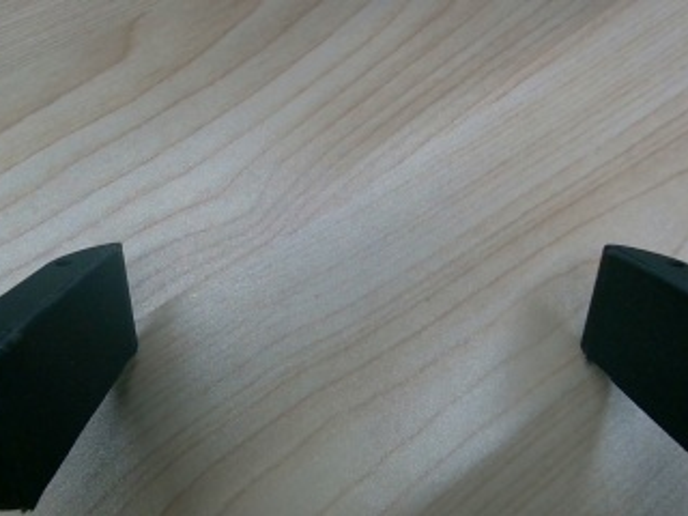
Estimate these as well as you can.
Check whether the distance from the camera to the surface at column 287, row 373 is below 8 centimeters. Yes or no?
no
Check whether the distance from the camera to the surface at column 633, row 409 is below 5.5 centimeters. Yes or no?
no
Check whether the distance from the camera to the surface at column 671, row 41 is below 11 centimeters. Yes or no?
no
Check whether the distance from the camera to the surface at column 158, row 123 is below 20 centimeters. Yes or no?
yes
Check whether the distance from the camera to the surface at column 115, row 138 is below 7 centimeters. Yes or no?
no
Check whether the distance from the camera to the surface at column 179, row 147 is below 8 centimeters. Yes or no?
no
